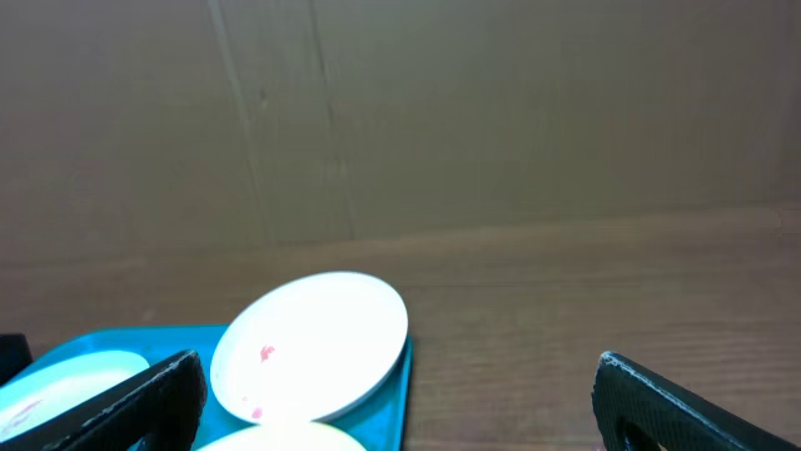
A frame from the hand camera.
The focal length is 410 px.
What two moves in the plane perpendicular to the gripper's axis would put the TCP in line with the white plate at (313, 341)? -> Left by 86 mm; down by 209 mm.
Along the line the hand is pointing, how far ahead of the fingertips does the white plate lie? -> 253 mm.
